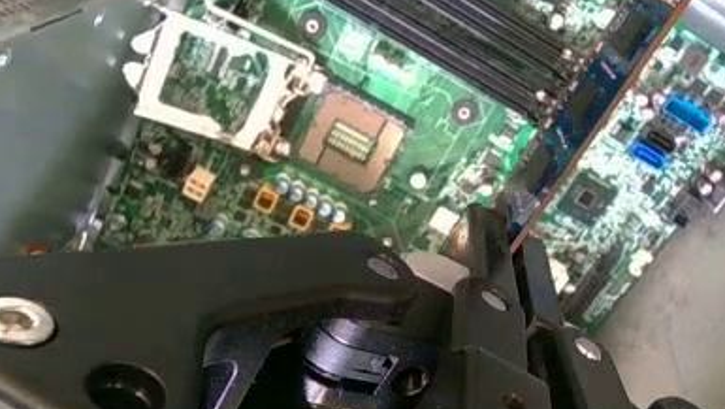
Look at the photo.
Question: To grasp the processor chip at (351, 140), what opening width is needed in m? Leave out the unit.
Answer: 0.04

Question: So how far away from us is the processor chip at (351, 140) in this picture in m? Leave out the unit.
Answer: 0.34

